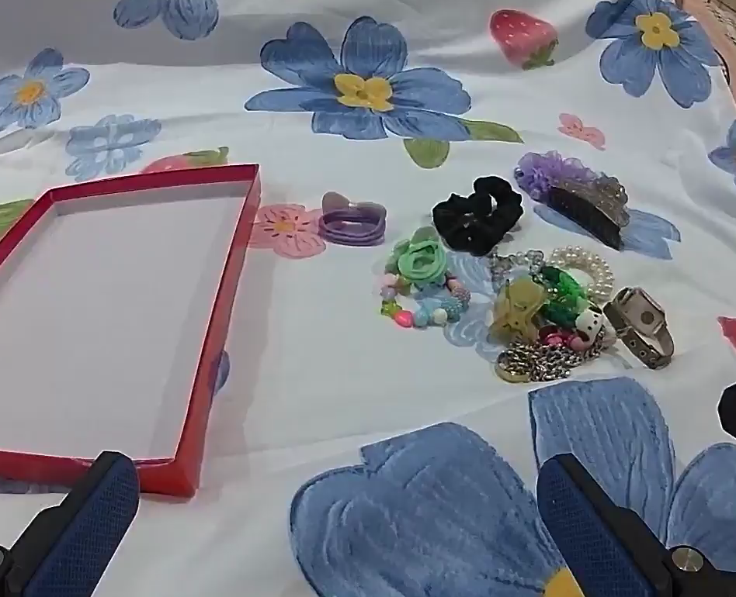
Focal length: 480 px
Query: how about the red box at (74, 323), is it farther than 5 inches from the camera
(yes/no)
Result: yes
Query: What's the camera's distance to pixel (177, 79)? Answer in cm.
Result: around 51.8 centimeters
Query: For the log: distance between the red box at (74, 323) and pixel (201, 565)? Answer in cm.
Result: around 20.2 centimeters
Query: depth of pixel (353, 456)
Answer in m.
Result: around 0.186 meters
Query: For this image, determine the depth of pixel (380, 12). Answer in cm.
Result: around 58.2 centimeters
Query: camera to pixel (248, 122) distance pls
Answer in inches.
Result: around 19.0 inches
